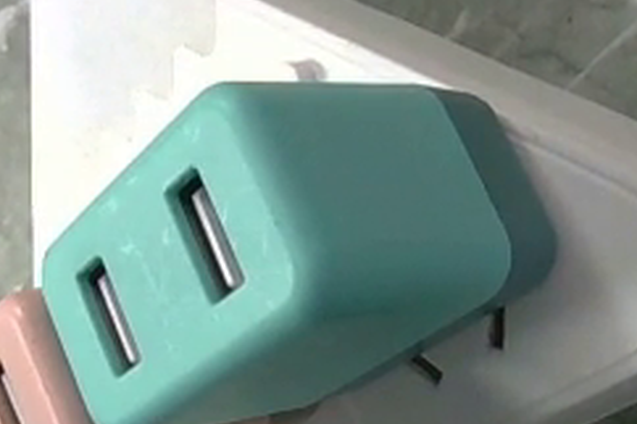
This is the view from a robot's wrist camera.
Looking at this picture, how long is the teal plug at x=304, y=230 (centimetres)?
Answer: Approximately 5.3 centimetres
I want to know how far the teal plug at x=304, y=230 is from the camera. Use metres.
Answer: Approximately 0.092 metres
